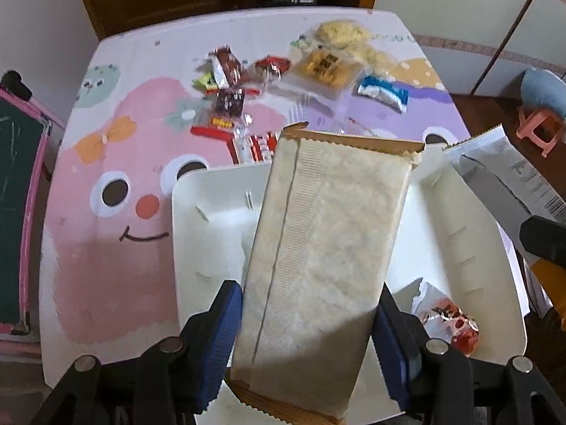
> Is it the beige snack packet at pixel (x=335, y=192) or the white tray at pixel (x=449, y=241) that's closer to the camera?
the beige snack packet
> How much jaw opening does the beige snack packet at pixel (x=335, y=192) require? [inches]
About 2.0 in.
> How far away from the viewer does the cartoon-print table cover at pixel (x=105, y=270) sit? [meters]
That's 0.307 m.
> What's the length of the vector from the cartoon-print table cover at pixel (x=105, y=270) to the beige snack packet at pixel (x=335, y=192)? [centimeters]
My estimate is 32.6 cm.
